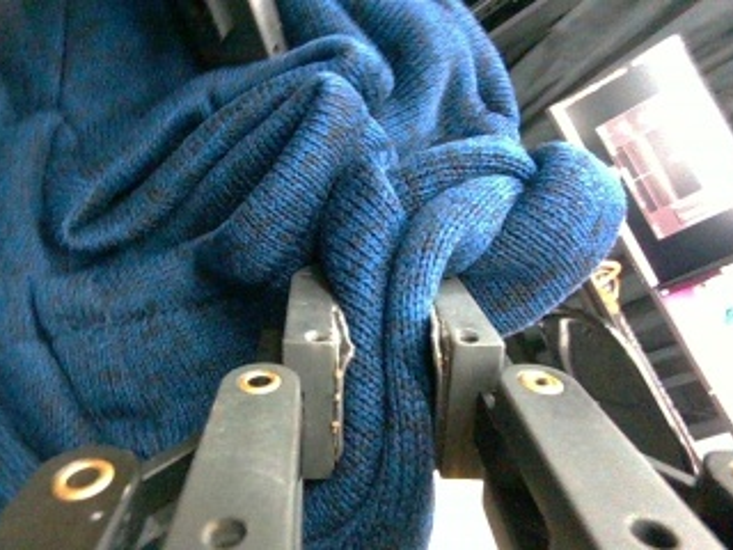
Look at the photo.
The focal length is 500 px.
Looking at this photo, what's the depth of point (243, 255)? 3.5 inches
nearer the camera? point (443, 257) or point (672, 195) Point (443, 257)
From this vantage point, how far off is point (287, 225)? 3.5 inches
